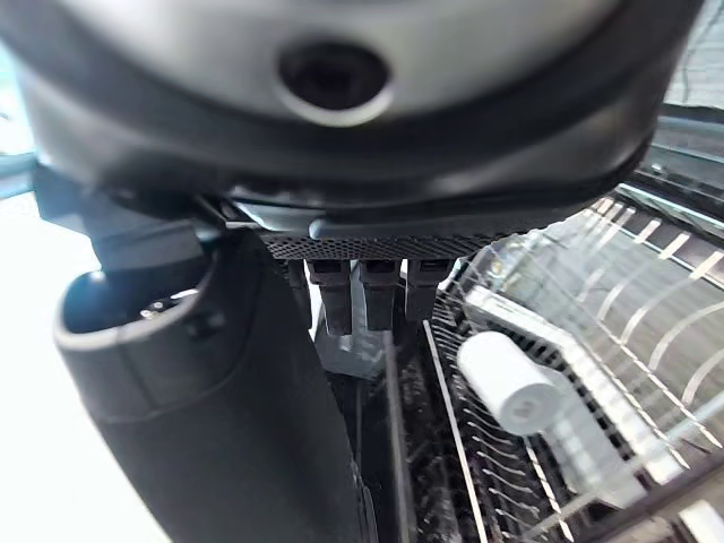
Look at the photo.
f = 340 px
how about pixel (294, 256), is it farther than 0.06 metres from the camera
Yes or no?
Yes.

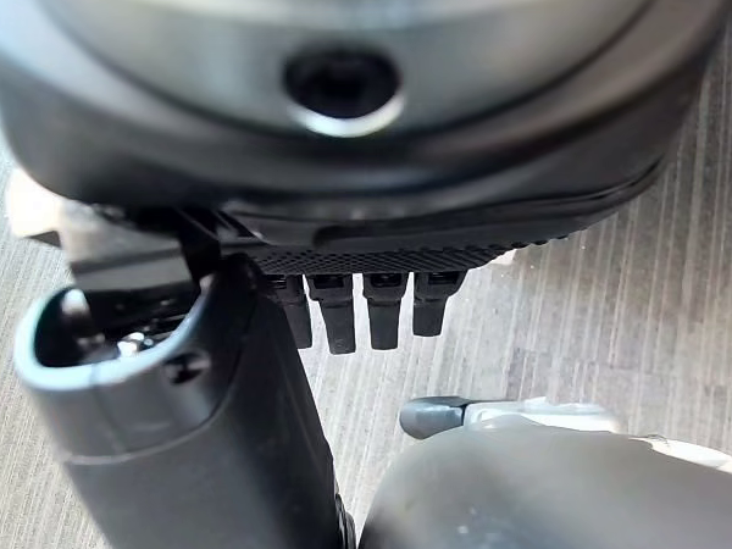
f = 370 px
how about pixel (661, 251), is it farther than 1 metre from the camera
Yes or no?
No.

